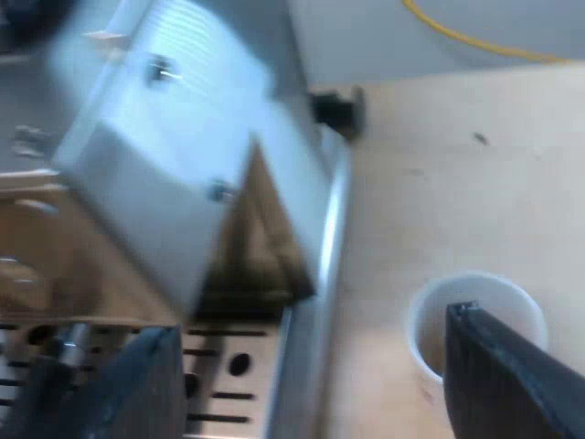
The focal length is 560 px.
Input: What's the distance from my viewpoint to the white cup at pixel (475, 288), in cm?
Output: 37.7 centimetres
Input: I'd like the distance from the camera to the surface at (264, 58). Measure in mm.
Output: 313 millimetres
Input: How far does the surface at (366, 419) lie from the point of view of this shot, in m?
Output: 0.425 metres
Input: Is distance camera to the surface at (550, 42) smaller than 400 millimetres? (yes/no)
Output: no
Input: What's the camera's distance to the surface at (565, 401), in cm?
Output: 7.7 centimetres
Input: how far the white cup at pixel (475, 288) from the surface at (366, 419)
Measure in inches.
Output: 5.2 inches
